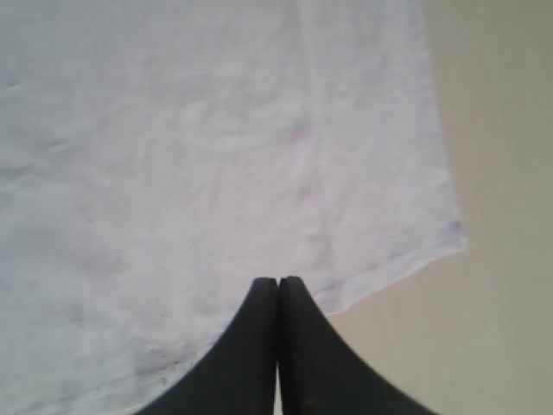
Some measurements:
(1) Measure the straight-line distance from pixel (x=524, y=160) to pixel (x=373, y=327). Use mm. Reply in plain English.
Solution: approx 226 mm
(2) Distance of pixel (x=110, y=197) from the lens? Use mm. Reply in plain English.
Solution: That's 242 mm.
(3) Looking at this photo, what's the depth of pixel (x=518, y=243)? Use mm. Reply in plain English.
Solution: Roughly 421 mm.
